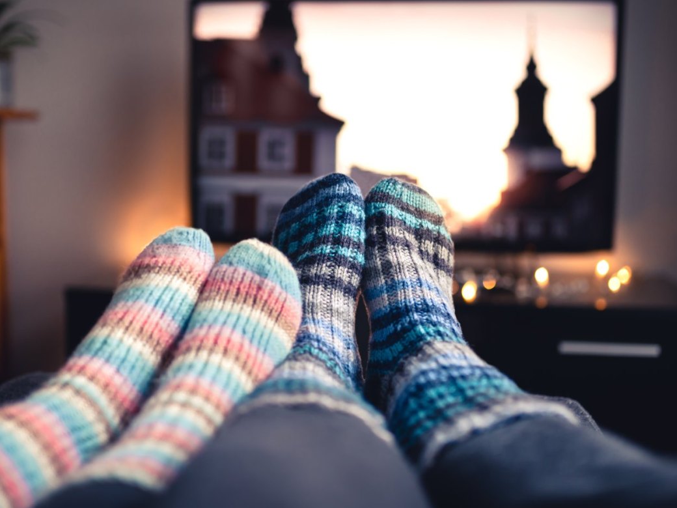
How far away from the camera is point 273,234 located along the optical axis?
112cm

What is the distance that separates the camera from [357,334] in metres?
0.96

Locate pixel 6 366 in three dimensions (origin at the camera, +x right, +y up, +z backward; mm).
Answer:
(-1077, -366, -2174)

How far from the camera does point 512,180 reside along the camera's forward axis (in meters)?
1.85

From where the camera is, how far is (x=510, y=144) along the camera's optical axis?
184 cm

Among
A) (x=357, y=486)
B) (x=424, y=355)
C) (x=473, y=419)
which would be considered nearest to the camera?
(x=357, y=486)

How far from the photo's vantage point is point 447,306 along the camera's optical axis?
2.67ft

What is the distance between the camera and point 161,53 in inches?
79.5

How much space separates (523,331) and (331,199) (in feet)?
2.58

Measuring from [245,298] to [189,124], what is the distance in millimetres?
1311

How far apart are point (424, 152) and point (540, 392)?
2.30 ft

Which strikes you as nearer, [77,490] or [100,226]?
[77,490]

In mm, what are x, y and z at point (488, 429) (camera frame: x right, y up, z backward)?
(99, -116, -449)

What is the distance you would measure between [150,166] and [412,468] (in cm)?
182

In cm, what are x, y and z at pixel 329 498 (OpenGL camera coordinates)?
(0, -12, -34)

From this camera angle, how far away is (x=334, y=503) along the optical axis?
0.34 meters

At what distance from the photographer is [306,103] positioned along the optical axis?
1.87m

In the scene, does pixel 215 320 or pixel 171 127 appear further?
pixel 171 127

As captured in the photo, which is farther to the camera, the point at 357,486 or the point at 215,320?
the point at 215,320

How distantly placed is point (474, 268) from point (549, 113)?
0.47 meters

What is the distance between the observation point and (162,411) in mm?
475

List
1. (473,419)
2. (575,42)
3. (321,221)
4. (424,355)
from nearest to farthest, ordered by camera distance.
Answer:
(473,419) → (424,355) → (321,221) → (575,42)

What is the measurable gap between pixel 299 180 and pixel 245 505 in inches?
62.7
